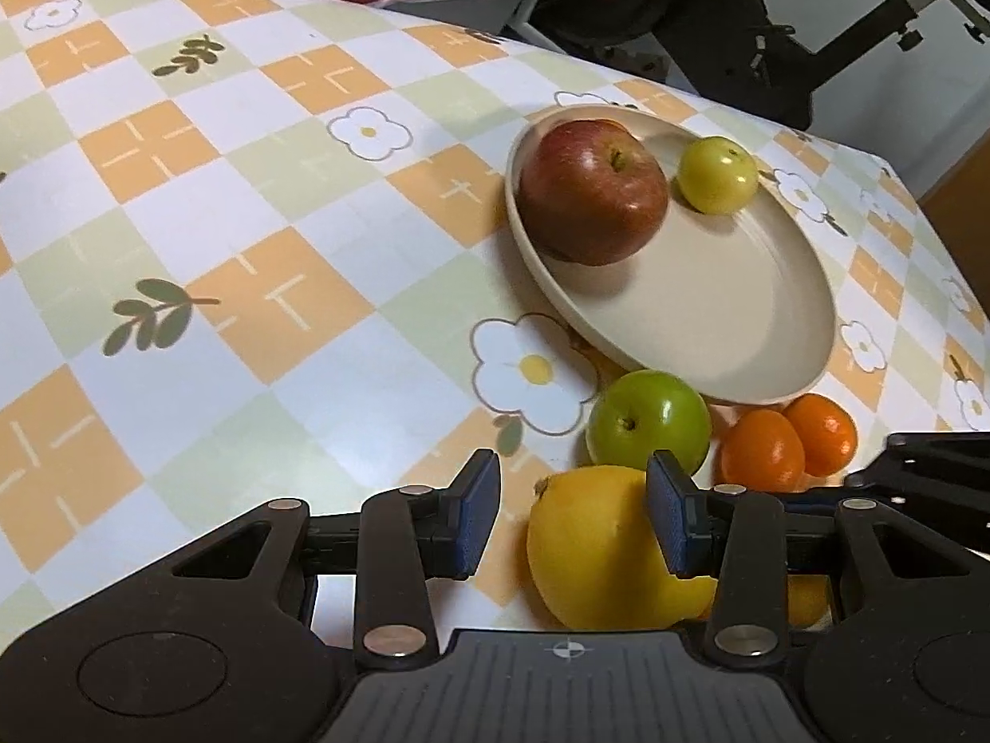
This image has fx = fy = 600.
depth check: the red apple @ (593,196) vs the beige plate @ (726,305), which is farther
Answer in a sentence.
Ranking the red apple @ (593,196) and the beige plate @ (726,305) by depth, the farther comes out as the beige plate.
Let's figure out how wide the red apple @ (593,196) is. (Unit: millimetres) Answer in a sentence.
The red apple @ (593,196) measures 63 millimetres across.
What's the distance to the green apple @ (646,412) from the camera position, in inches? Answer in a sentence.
The green apple @ (646,412) lies at roughly 8.0 inches from the camera.
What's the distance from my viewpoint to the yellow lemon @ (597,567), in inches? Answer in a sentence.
The distance from the camera to the yellow lemon @ (597,567) is 5.9 inches.
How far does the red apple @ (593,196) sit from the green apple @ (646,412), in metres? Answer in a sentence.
From the green apple @ (646,412) to the red apple @ (593,196) it is 0.091 metres.
